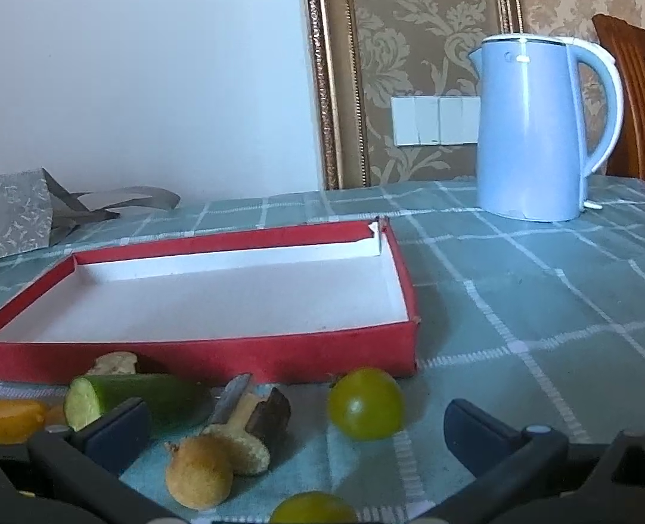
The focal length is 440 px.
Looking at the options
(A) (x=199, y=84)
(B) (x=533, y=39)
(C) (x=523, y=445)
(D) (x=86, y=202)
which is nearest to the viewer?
(C) (x=523, y=445)

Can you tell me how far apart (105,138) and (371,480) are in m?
0.84

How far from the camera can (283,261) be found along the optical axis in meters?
0.41

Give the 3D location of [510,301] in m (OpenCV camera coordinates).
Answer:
(0.143, 0.028, 0.316)

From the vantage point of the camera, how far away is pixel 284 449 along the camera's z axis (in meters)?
0.20

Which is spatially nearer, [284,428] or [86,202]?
[284,428]

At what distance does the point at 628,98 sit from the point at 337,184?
64.5 cm

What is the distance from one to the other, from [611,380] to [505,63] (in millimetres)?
411

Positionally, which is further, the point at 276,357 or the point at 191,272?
the point at 191,272

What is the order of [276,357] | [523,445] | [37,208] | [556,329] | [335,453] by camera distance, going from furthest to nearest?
[37,208] > [556,329] > [276,357] > [335,453] > [523,445]

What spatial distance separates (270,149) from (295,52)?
19.8 centimetres

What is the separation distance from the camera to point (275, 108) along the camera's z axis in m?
0.81

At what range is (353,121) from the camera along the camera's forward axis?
2.433ft

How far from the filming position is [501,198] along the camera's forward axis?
0.52 meters

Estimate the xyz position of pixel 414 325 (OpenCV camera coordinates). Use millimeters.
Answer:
(48, 33, 227)

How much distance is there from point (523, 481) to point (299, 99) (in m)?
0.82

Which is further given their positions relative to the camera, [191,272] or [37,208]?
[37,208]

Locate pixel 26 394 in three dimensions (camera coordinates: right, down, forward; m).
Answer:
(-0.198, 0.086, 0.241)

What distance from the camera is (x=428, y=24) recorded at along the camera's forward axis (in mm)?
702

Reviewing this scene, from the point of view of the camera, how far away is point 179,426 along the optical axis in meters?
0.20

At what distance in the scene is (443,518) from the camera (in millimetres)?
58

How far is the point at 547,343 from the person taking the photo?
25.9cm

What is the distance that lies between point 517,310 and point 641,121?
740 millimetres
